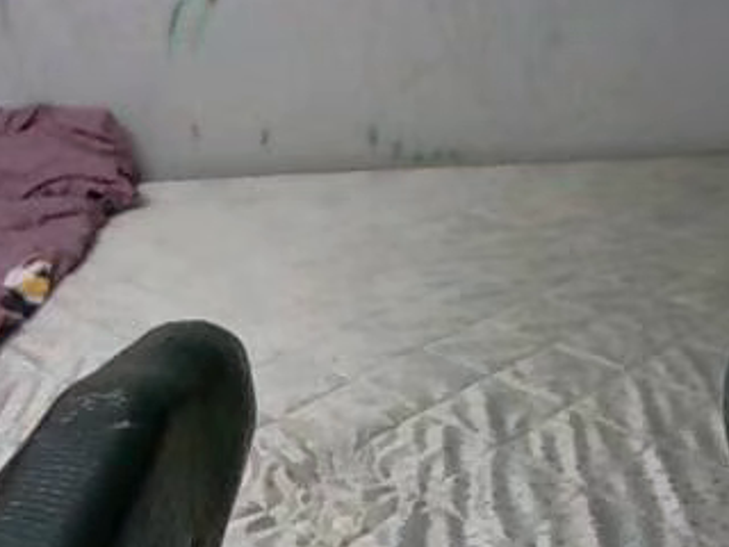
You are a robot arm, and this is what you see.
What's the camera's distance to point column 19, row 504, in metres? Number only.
0.066

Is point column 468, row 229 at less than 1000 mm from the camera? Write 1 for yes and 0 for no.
0

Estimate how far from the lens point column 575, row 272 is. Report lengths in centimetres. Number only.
113.2

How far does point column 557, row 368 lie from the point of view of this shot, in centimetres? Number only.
92.0

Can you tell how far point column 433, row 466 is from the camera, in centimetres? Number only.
78.6

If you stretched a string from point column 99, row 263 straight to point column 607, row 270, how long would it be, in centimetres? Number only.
67.3

